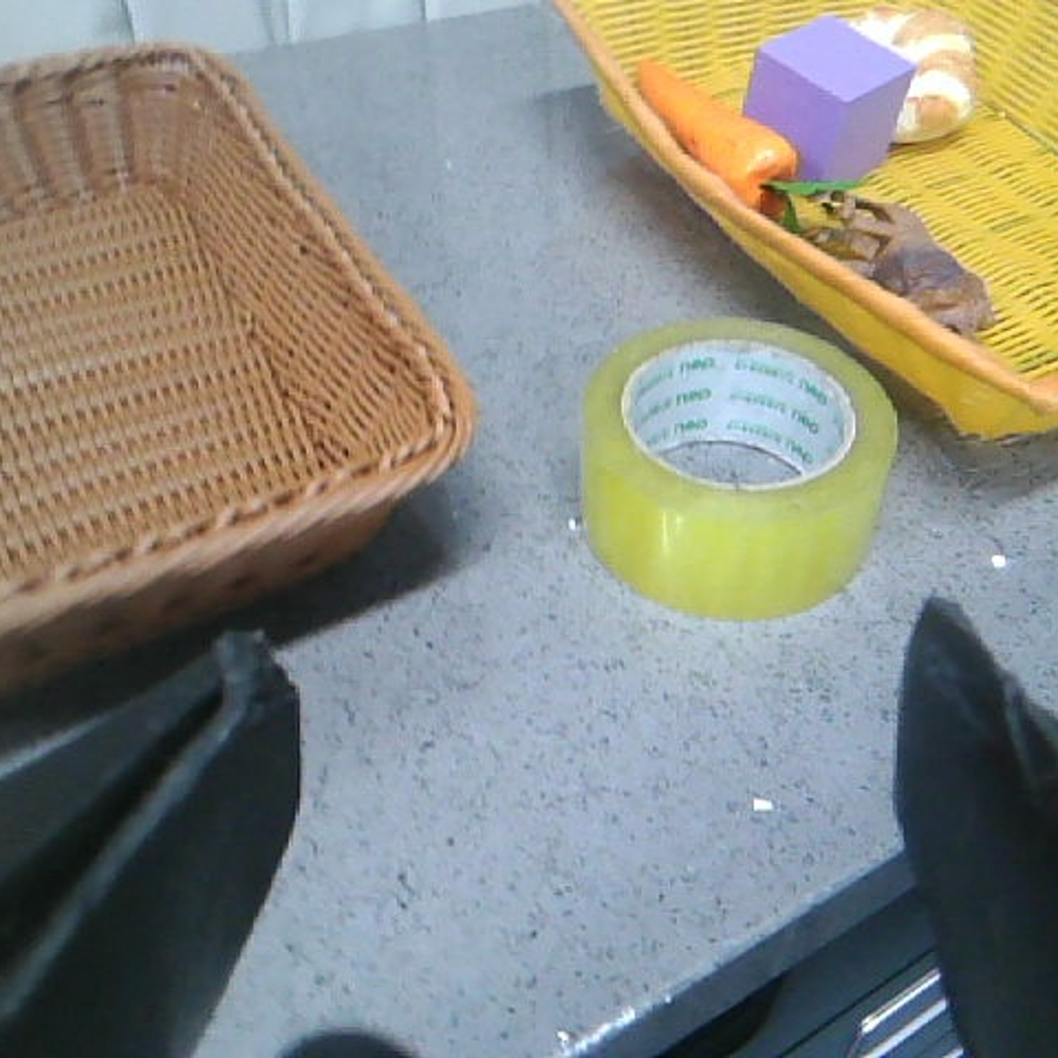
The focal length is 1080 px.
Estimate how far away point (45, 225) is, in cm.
50.4
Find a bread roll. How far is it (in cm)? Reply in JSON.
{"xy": [935, 42], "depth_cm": 59.3}
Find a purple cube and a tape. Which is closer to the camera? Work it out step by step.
Purple cube: at (827, 87), depth ≈ 52.3 cm
Tape: at (708, 545), depth ≈ 34.5 cm
Compare the depths: 34.5 < 52.3
Closer: tape
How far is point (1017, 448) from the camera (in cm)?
43.6
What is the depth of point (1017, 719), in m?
0.09
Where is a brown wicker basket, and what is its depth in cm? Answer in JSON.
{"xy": [186, 395], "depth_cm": 42.3}
